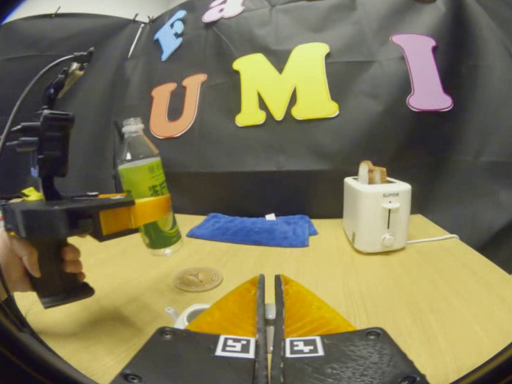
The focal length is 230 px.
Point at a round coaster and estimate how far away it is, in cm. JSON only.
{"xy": [198, 279], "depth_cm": 39.5}
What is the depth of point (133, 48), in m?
1.012
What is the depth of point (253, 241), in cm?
58.0
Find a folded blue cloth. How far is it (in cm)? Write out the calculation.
Pixel: (252, 230)
Endpoints: (191, 229), (317, 231)
Apparent size = √((317 - 191)² + (231 - 229)²) = 126 px
Actual size ≈ 37.9 cm
Distance from the camera = focal length · actual size / apparent size = 230 · 37.9 / 126 = 69.2 cm
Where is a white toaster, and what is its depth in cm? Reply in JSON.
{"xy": [376, 212], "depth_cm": 42.8}
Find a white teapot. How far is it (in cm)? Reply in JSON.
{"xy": [182, 315], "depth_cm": 20.4}
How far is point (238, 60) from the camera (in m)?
0.754
